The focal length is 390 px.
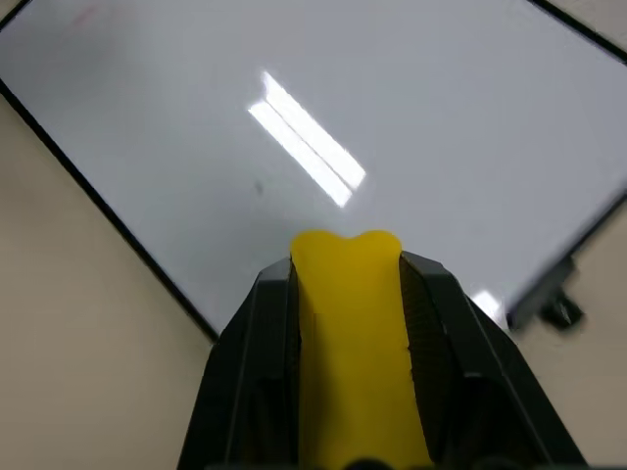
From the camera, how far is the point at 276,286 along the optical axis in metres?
0.080

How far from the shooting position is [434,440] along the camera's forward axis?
0.070 metres

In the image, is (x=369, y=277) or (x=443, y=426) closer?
(x=443, y=426)

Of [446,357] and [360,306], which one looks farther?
[360,306]

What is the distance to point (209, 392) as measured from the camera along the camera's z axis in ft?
0.199

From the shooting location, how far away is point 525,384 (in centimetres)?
6.1

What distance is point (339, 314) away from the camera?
9.1cm

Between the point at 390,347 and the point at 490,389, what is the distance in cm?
2.8

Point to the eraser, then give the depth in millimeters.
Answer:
[351,343], 87 millimeters

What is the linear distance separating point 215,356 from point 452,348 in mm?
40

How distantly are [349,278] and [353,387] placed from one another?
0.026 m

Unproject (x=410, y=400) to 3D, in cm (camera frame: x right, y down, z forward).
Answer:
(2.2, 3.5, 8.1)

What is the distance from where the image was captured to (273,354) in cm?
6.4

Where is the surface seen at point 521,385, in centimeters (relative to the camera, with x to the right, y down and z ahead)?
(3.4, 2.4, 6.1)

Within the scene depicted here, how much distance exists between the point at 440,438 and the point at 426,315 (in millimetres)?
22

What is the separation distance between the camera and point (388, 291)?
3.74 inches

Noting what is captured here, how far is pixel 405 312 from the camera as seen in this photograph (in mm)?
92
